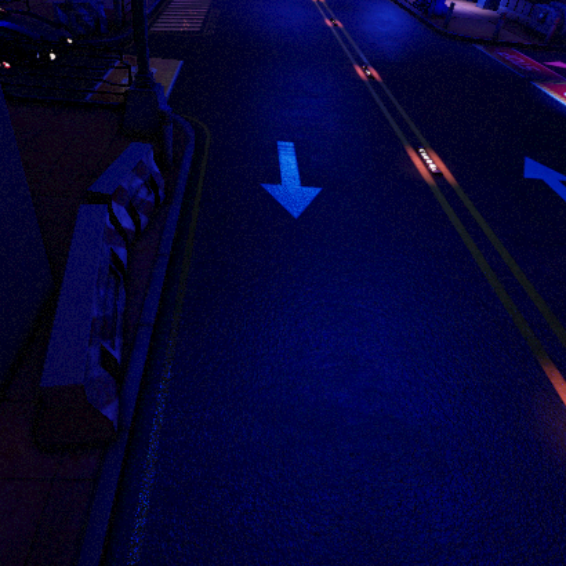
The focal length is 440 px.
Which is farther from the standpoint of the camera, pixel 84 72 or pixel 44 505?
pixel 84 72

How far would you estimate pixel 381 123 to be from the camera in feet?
35.4

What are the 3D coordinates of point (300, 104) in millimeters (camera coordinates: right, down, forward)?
(431, -4671, 11180)

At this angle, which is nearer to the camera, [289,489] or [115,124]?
[289,489]

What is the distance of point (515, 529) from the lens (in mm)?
4057

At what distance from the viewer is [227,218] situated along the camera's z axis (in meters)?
6.96

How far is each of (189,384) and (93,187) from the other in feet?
8.77

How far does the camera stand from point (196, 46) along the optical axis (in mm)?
14224

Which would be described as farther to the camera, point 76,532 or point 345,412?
point 345,412

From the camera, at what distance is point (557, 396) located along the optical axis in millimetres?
5183

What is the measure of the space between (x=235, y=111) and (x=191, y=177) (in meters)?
3.44

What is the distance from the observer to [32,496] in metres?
3.51

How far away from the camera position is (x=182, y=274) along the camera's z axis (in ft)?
19.3

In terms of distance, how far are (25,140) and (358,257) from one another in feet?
20.8

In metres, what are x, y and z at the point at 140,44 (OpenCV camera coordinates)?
(-2.59, -4.33, 7.59)

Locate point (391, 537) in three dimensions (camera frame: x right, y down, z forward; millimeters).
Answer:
(883, 2084, 3863)

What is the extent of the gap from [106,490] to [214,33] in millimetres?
16384

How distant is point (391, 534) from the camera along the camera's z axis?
12.7 feet

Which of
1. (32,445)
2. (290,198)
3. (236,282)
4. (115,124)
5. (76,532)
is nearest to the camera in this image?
(76,532)

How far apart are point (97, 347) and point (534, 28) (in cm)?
2527

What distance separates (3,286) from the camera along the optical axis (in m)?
3.95

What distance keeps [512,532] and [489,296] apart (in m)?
3.16

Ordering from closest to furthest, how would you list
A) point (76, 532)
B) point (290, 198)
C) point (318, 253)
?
point (76, 532) → point (318, 253) → point (290, 198)
